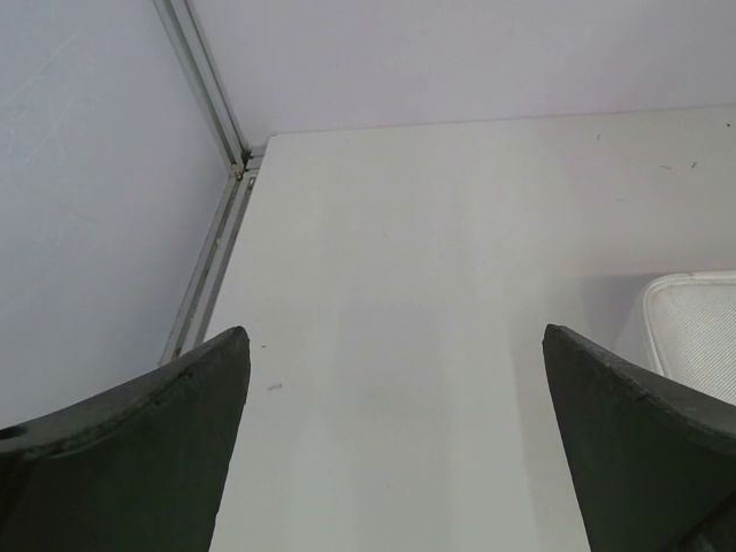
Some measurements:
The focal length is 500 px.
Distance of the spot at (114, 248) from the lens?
48.7 cm
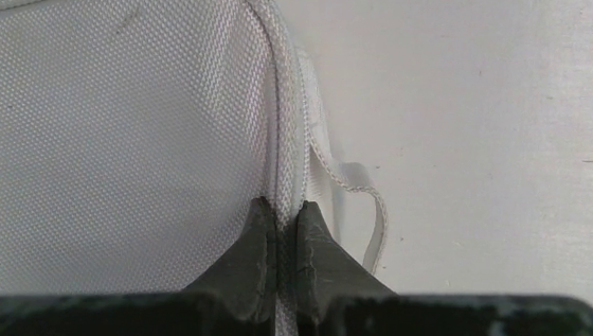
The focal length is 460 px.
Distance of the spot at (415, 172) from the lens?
21.9 cm
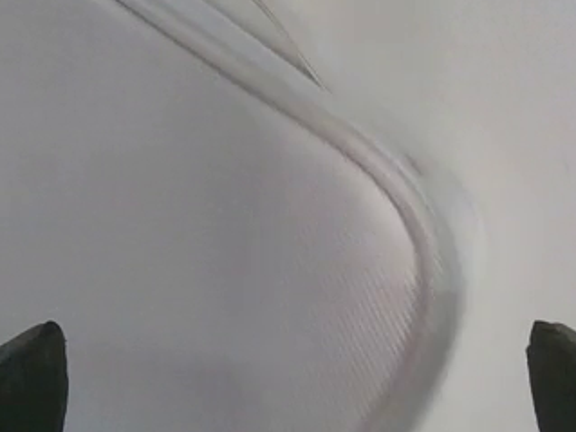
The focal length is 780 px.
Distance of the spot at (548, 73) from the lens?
23.5 cm
